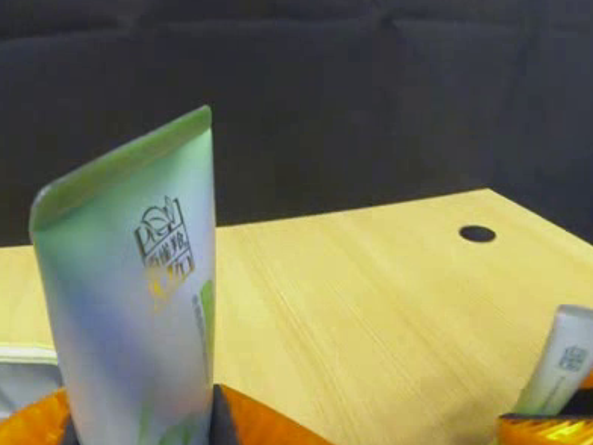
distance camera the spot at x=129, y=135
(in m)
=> It's roughly 0.564 meters from the lens.
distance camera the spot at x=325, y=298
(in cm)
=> 55.0 centimeters from the camera.
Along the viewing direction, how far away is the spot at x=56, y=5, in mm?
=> It's roughly 444 millimeters from the lens.
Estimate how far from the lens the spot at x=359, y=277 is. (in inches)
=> The spot at x=359, y=277 sits about 23.3 inches away.
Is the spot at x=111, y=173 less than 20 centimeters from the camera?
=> yes
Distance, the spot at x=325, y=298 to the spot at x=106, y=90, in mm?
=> I get 380 millimeters.
